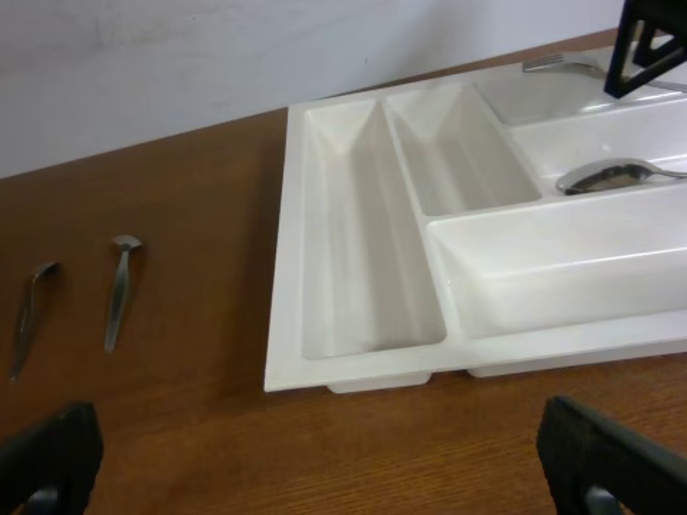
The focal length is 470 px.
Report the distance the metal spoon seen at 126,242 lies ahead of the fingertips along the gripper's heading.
30.4 centimeters
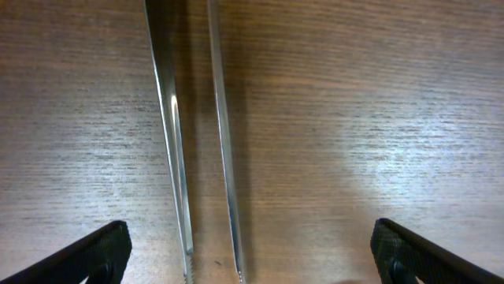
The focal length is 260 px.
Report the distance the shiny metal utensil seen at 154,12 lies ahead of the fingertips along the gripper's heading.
4.0 centimeters
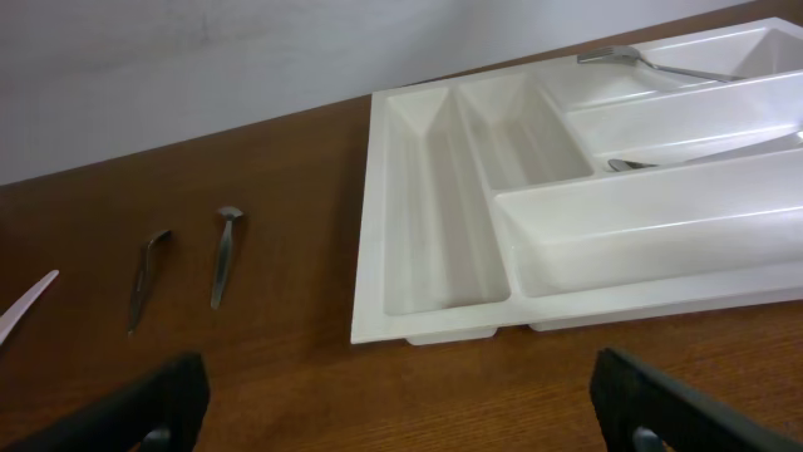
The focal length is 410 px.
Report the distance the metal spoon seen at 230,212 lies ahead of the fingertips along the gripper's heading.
30.4 centimeters
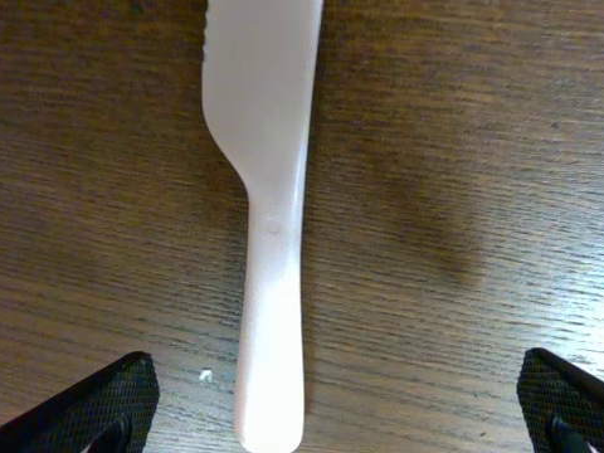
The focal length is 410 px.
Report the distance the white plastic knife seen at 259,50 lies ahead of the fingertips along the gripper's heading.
1.4 centimeters
